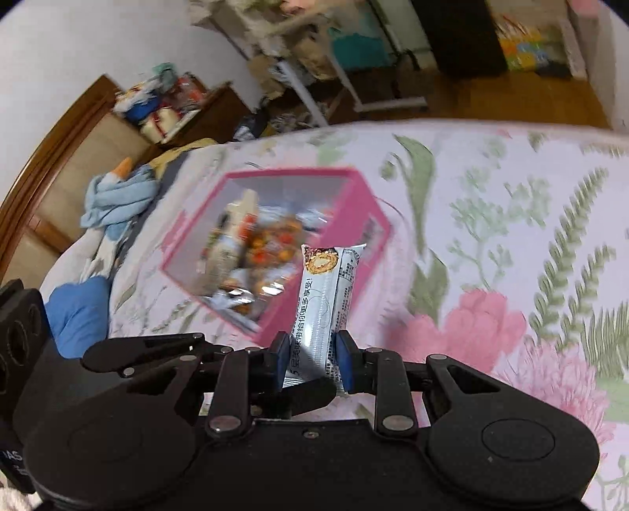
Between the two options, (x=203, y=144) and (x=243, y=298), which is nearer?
(x=243, y=298)

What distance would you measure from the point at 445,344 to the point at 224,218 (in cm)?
30.5

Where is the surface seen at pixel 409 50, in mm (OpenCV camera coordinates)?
(553, -1235, 1209)

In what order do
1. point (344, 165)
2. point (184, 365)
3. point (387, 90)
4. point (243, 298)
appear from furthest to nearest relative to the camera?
point (387, 90), point (344, 165), point (243, 298), point (184, 365)

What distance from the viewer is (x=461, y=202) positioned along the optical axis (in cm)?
32.0

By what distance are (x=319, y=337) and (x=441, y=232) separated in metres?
0.242

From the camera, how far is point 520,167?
29.2 centimetres

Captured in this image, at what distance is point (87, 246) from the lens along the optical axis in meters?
0.957

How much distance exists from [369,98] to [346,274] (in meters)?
1.468

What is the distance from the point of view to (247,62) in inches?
61.75

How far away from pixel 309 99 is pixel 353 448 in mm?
1201

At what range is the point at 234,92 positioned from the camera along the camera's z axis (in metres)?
1.275

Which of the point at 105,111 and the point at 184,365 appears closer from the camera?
the point at 184,365

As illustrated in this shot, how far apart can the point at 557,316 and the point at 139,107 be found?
161.1cm

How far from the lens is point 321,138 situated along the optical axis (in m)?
0.576

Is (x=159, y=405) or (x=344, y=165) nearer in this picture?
(x=159, y=405)

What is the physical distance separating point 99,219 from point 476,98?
5.552 ft

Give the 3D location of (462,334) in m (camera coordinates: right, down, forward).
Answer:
(0.146, 0.059, 0.250)

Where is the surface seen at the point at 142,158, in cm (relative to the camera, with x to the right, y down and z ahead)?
(-83.0, -56.7, 119.7)

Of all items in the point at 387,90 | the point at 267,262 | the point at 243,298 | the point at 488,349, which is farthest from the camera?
the point at 387,90

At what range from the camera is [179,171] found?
99.5cm

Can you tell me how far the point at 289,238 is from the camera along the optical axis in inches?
14.32

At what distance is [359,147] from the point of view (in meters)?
0.489
